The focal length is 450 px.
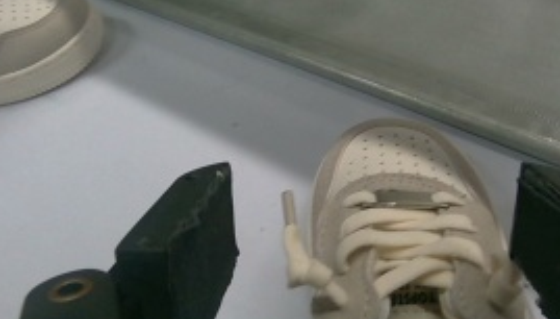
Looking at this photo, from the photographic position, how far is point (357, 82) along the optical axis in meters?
0.24

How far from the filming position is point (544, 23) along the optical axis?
0.818 feet

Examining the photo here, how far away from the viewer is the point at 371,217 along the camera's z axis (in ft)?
0.43

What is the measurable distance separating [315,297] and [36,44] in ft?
0.78

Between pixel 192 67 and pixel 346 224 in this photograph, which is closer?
pixel 346 224

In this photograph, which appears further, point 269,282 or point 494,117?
point 494,117

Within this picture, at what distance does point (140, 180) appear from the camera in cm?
23.6

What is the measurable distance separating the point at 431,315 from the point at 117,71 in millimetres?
244

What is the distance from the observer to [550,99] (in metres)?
0.21

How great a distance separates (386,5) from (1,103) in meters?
0.24

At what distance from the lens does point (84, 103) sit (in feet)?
0.92

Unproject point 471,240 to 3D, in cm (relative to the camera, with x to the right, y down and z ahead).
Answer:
(5.1, 2.2, 11.5)

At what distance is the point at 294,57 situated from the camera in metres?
0.26

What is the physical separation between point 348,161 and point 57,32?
7.98 inches

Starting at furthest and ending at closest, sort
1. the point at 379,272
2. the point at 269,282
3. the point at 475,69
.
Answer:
the point at 475,69
the point at 269,282
the point at 379,272

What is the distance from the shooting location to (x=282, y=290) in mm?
185

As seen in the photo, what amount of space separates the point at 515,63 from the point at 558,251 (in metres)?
0.19

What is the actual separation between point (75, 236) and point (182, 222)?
0.545 feet

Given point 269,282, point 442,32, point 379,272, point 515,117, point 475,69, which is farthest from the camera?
point 442,32

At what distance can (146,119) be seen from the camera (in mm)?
262

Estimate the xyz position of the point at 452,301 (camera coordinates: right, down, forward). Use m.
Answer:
(0.043, 0.035, 0.108)

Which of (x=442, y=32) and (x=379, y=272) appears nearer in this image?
(x=379, y=272)

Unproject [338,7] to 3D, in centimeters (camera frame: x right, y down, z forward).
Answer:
(3.8, -9.8, 29.1)
